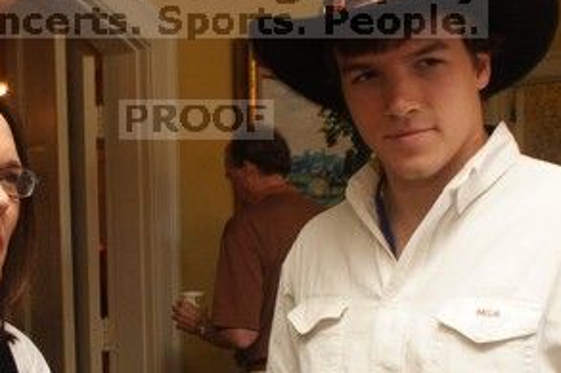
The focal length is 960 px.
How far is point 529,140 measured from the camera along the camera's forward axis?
5.35 m

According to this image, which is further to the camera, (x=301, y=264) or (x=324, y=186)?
(x=324, y=186)

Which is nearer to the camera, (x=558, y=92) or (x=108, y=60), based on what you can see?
(x=108, y=60)

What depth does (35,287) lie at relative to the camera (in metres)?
3.85

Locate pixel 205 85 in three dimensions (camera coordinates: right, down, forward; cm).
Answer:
(-32, -43, 416)

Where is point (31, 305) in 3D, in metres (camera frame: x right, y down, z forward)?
(-1.03, 0.49, 3.88)

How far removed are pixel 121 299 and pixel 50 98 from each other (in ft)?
2.83

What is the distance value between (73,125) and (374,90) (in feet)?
8.64

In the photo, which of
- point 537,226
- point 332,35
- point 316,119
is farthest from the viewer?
point 316,119

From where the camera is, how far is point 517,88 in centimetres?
537

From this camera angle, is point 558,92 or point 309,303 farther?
point 558,92

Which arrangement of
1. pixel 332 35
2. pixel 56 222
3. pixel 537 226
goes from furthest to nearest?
pixel 56 222 → pixel 332 35 → pixel 537 226

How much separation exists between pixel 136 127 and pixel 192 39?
1.54ft

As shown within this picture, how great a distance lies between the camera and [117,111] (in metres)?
3.90

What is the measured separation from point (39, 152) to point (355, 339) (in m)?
2.63

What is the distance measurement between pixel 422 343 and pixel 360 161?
10.9 ft

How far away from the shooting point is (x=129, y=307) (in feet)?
12.7

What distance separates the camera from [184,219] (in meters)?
4.05

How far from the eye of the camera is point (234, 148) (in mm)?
3931

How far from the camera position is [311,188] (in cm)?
456

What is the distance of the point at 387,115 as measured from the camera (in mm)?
1497

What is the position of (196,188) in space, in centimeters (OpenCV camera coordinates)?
(-36, 1, 410)

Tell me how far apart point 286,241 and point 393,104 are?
7.22 feet
